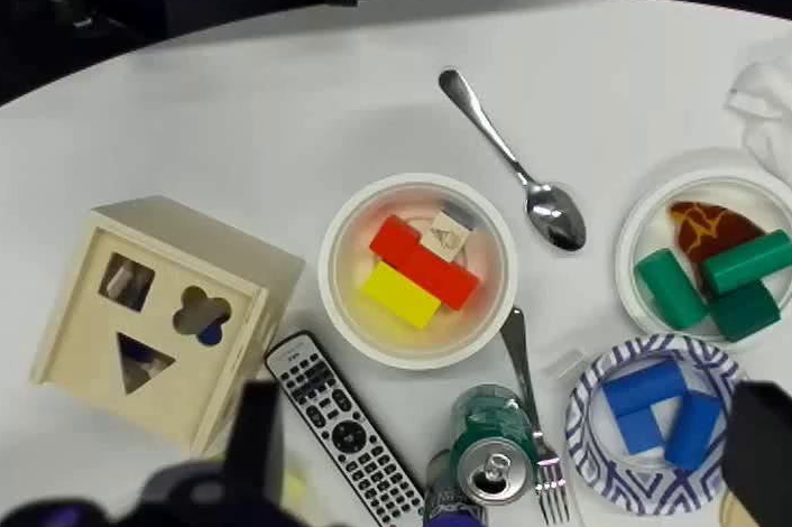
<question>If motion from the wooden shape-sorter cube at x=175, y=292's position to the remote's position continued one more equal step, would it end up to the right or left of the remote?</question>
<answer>Right.</answer>
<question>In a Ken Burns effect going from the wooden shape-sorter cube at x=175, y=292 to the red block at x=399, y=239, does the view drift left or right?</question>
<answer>Right.</answer>
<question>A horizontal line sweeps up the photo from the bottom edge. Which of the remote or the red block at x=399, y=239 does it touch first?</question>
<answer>The remote.</answer>
